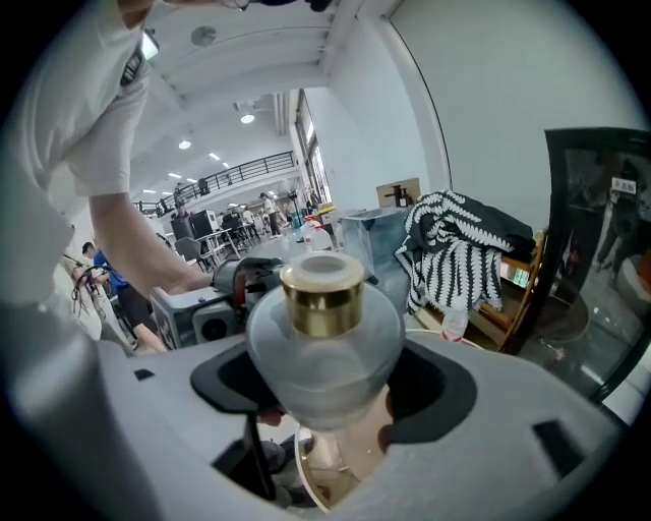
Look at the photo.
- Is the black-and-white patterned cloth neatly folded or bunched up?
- It's bunched up in a loose heap.
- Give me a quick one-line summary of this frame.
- A wrist or gripper camera view of a frosted bottle with a gold neck held up close, with a person's arm at left and a black-and-white patterned cloth in a large, bright room behind.
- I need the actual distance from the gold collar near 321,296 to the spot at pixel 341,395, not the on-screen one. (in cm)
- Approx. 5.2 centimeters.
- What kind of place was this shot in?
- large indoor workspace with a railed upper level
